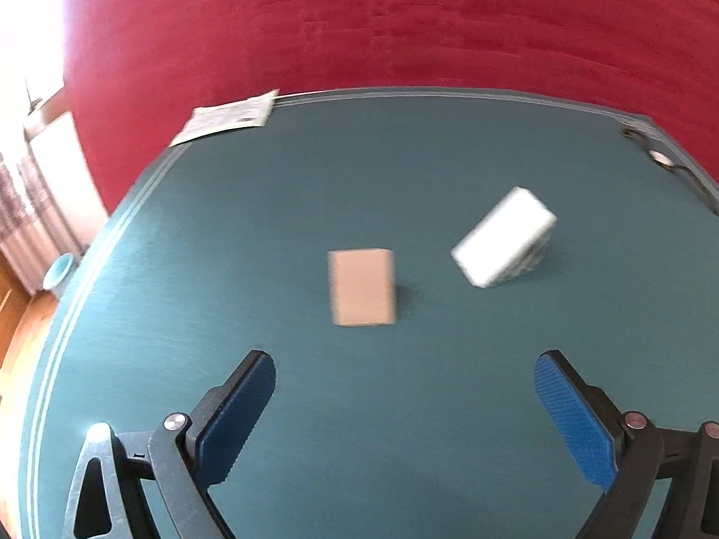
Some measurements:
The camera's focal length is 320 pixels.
**The tan wooden block at pixel (x=361, y=287) stays put while the paper slip is moved to it. Is that move closer to the camera or farther from the camera?**
closer

**Compared to the tan wooden block at pixel (x=361, y=287), which way vertically is the paper slip in the image, down or up?**
up

**Is the tan wooden block at pixel (x=361, y=287) on the right-hand or left-hand side of the paper slip in this picture?**
right

**With the gripper fingers opening to 60 millimetres, is the tan wooden block at pixel (x=361, y=287) too wide to fit between them?**
No.

